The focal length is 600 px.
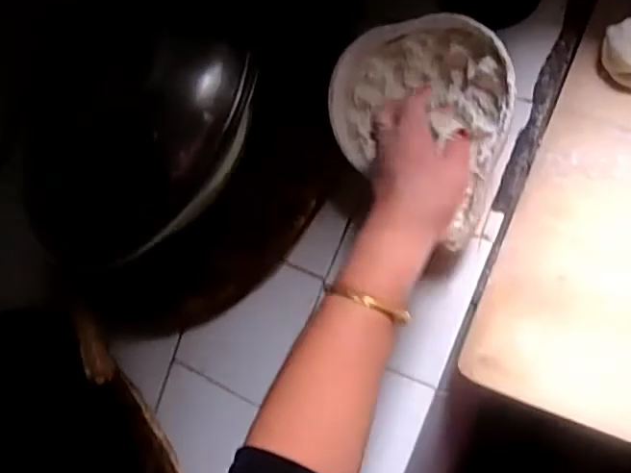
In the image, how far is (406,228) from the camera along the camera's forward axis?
39.8 cm

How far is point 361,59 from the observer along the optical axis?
543 millimetres

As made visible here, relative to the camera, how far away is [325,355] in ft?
1.203

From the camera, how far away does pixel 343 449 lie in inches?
14.15

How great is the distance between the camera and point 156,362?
67.5 cm

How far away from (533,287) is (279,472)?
0.297 metres

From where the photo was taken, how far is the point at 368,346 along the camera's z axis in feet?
1.261

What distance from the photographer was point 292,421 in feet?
1.159

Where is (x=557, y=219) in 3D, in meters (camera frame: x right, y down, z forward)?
(0.223, -0.018, 0.519)

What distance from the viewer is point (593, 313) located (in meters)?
0.481

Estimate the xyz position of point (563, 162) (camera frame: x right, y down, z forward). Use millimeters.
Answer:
(236, -74, 534)

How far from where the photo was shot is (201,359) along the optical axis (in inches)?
25.94

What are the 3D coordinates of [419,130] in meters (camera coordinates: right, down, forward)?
(0.073, -0.077, 0.421)
